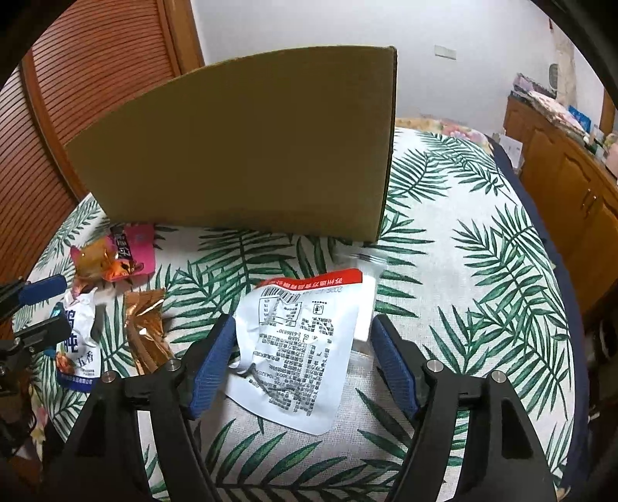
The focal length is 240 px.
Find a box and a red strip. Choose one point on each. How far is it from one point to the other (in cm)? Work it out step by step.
Box: pixel (247, 147), depth ≈ 11.9 cm
Red strip: pixel (341, 278), depth ≈ 12.6 cm
Difference in the image plane ≈ 8.8 cm
Depth difference = 12.6 - 11.9 = 0.7 cm
Total distance = √(difference in the image plane² + depth difference²) = √(8.8² + 0.7²) = 8.8 cm
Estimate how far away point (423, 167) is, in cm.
21.9
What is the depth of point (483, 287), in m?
0.125
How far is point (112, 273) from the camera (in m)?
0.151
